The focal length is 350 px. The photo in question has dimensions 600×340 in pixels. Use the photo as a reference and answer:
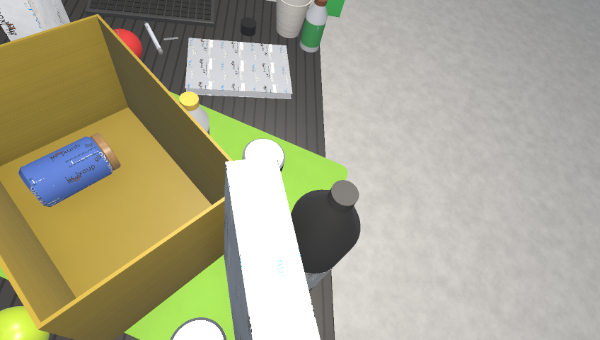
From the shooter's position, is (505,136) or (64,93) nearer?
(64,93)

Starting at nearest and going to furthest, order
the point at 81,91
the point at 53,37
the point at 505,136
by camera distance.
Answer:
the point at 53,37, the point at 81,91, the point at 505,136

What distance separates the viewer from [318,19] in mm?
846

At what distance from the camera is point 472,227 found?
1.556 metres

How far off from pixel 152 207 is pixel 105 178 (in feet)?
0.349

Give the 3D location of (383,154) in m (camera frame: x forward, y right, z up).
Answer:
(1.675, 0.403, 0.076)

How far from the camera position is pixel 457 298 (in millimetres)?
1373

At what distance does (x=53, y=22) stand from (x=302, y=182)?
0.574 meters

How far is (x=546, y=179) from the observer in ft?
5.876

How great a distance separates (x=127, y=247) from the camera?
58.8 centimetres

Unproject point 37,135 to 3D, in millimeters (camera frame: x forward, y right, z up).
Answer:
(627, -471, 62)

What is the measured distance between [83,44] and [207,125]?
232 mm

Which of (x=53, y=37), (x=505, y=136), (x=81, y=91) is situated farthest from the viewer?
(x=505, y=136)

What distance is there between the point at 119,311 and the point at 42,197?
244mm

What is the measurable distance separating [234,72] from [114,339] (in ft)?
1.891

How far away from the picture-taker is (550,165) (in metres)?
1.849

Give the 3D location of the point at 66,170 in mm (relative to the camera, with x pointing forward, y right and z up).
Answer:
(563, -378, -1)

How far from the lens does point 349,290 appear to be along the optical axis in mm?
1309

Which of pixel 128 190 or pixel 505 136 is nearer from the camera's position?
pixel 128 190

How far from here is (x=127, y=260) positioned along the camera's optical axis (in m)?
0.578

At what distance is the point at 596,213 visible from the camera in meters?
1.737

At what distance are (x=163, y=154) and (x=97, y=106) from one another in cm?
15.2
